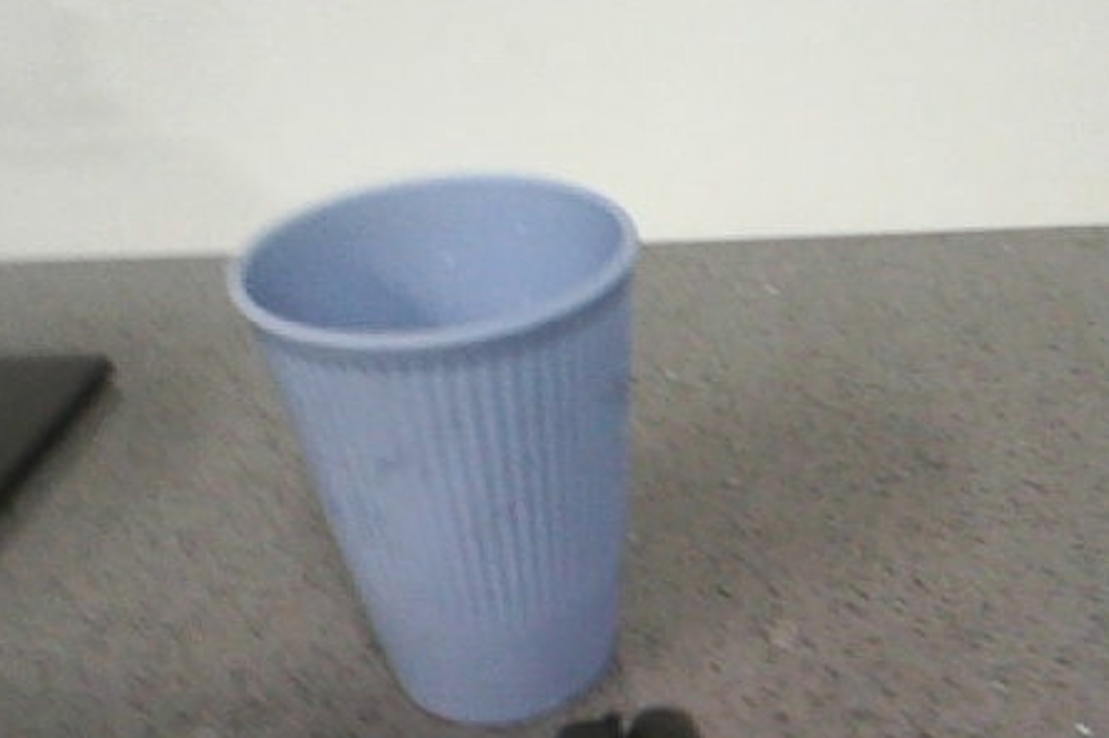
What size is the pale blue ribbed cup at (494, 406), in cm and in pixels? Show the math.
Real size ≈ 12.1 cm
Edges: (400, 183), (604, 665)
Size in the image = √((604 - 400)² + (665 - 183)²) = 523 px
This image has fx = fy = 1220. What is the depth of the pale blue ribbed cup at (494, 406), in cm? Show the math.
Distance from the camera = focal length × real size / size in the image = 1220 × 12.1 / 523 = 28.2 cm
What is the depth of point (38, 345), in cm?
47.0
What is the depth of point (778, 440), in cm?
38.1
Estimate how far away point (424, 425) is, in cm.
22.6
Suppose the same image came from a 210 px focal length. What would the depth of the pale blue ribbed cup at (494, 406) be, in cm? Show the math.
Distance from the camera = focal length × real size / size in the image = 210 × 12.1 / 523 = 4.9 cm
